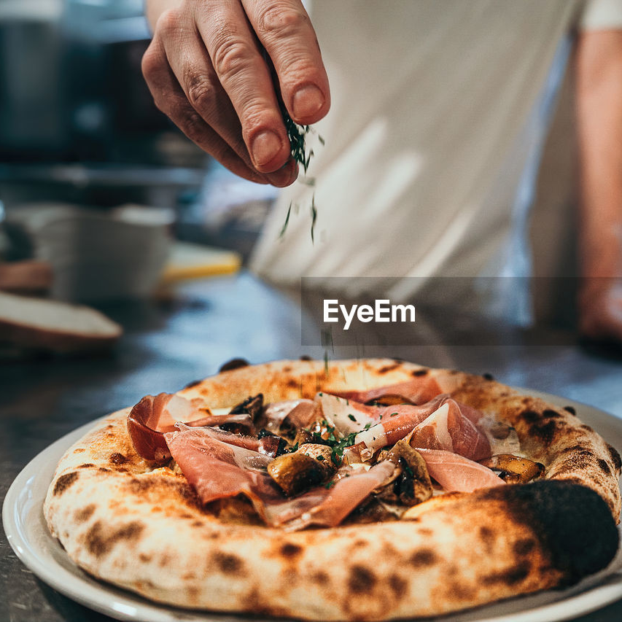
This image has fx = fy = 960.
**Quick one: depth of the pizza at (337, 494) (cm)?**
about 48.3 centimeters

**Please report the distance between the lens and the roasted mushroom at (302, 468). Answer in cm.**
about 50.4 centimeters

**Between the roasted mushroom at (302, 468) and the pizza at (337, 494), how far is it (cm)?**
about 3.2 centimeters

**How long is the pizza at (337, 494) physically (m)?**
about 0.291 meters

